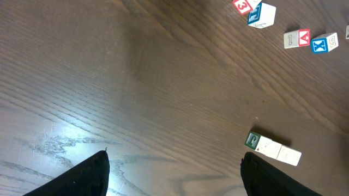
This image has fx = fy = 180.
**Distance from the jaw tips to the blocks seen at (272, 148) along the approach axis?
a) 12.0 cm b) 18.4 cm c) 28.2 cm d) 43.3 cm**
b) 18.4 cm

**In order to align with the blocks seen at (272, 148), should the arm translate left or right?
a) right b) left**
a) right

